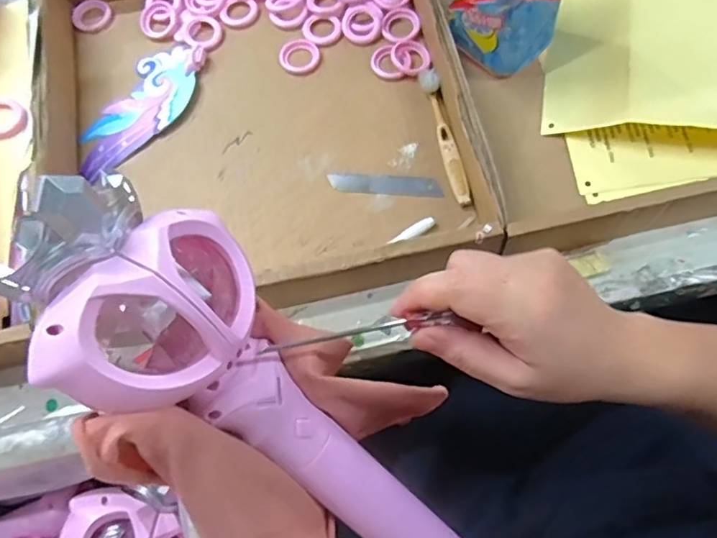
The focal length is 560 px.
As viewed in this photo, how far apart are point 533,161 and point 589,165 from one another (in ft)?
0.155

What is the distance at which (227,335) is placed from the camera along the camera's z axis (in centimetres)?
25.1

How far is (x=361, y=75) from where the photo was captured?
53.7 cm

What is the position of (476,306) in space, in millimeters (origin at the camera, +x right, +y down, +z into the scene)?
(55, 18, 256)

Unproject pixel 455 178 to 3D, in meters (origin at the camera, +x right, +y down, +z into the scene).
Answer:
(0.084, -0.077, 0.481)

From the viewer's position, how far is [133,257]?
24.2 centimetres

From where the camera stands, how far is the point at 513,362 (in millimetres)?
271

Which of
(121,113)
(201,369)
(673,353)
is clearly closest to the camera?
(201,369)

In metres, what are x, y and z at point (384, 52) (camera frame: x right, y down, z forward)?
(0.026, -0.203, 0.538)

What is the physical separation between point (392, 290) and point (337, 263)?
64 mm

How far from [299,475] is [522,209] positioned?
0.293m

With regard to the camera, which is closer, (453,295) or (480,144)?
(453,295)

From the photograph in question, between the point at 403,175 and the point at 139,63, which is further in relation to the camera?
the point at 139,63

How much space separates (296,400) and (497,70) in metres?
0.371

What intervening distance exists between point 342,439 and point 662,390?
17.6 cm

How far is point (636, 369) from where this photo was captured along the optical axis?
10.94 inches

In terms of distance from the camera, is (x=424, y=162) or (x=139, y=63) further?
(x=139, y=63)

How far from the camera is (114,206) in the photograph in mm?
254

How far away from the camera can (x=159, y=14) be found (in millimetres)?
579

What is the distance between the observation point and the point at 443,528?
0.341 meters

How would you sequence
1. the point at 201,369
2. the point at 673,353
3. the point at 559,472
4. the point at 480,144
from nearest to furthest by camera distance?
the point at 201,369 → the point at 673,353 → the point at 480,144 → the point at 559,472

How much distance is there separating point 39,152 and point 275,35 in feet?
0.766

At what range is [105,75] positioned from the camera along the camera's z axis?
569 millimetres
